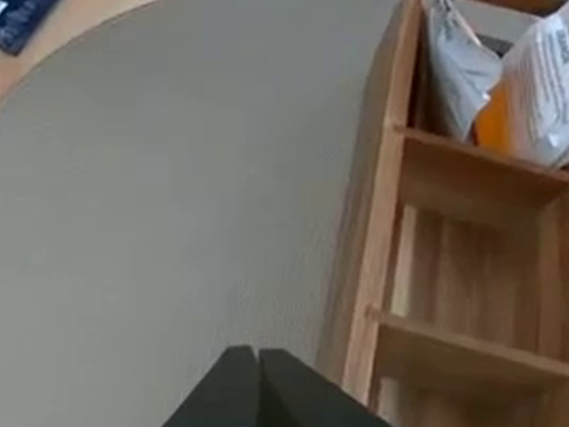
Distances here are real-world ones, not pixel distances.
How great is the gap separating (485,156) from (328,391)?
0.631 feet

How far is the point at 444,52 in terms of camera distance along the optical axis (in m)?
0.271

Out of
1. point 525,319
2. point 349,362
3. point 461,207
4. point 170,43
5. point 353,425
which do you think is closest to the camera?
point 353,425

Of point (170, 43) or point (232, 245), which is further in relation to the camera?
point (170, 43)

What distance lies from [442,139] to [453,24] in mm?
42

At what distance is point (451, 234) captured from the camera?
294 mm

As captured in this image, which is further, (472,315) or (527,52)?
(527,52)

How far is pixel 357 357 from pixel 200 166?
0.124m

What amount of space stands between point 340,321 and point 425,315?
0.048 m

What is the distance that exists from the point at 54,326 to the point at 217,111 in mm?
126

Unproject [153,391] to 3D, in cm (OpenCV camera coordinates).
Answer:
(-4.7, 6.4, 24.0)

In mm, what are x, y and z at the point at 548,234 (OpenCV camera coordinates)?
(96, 8, 268)

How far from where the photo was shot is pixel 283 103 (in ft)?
1.076

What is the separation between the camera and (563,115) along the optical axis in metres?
0.269

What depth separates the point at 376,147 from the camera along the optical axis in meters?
0.262

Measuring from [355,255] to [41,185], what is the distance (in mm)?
131

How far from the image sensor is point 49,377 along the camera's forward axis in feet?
0.769

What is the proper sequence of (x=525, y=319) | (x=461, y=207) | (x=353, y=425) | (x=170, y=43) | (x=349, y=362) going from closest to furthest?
(x=353, y=425)
(x=349, y=362)
(x=525, y=319)
(x=461, y=207)
(x=170, y=43)

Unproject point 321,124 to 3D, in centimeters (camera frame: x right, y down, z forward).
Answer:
(1.6, -4.1, 32.6)

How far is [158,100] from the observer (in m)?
0.314

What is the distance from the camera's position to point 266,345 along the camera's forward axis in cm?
26.0

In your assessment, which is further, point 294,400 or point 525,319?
point 525,319

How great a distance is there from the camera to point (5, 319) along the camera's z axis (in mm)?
242
